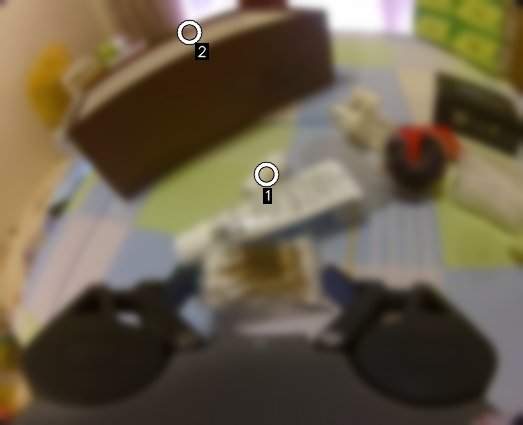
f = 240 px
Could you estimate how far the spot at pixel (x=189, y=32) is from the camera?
35.8 cm.
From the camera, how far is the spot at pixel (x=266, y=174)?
20.3 cm.
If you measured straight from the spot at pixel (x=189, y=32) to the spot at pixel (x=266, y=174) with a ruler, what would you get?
36.9 cm.
